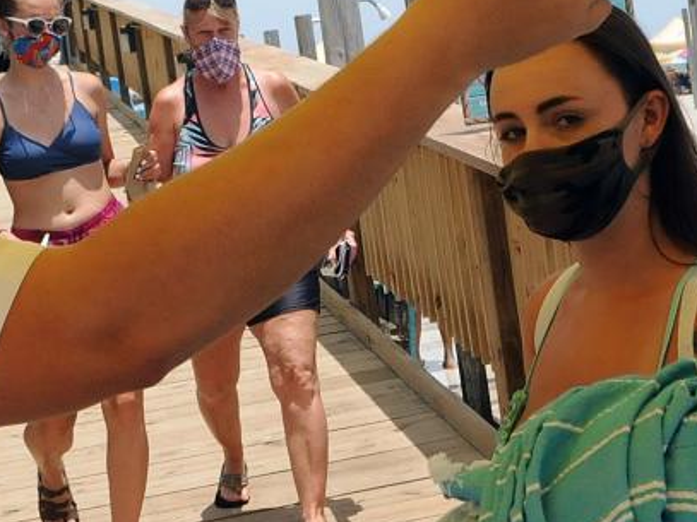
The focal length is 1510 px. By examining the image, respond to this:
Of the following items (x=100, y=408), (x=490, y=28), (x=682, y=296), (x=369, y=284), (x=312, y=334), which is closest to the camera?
(x=490, y=28)

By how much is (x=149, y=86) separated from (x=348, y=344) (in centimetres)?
605

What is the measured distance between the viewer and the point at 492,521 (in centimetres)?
138

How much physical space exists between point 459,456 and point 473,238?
870 mm

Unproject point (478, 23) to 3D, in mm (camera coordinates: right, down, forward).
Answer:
(93, -169, 1067)

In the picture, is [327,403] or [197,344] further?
[327,403]

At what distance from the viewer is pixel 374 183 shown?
1.06 metres

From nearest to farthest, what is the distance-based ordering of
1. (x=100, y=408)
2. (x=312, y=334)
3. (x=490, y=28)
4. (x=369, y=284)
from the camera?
1. (x=490, y=28)
2. (x=312, y=334)
3. (x=100, y=408)
4. (x=369, y=284)

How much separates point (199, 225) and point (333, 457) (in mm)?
5112

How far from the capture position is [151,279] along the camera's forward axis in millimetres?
1055

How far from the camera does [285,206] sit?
105cm

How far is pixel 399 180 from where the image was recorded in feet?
21.8

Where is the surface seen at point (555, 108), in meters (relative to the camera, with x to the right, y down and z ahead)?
(0.34, -0.25, 2.44)

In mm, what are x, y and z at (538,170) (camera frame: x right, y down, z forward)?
(308, -147, 2443)

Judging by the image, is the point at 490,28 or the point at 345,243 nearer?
the point at 490,28

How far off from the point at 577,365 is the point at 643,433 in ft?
3.18

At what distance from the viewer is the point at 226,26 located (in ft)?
18.5

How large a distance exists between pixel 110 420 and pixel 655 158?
2944 mm

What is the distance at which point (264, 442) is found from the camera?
6.46 m

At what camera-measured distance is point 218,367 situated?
5.39 metres

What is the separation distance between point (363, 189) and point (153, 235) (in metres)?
0.15

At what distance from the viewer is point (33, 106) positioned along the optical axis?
5666mm

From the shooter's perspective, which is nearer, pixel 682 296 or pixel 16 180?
pixel 682 296
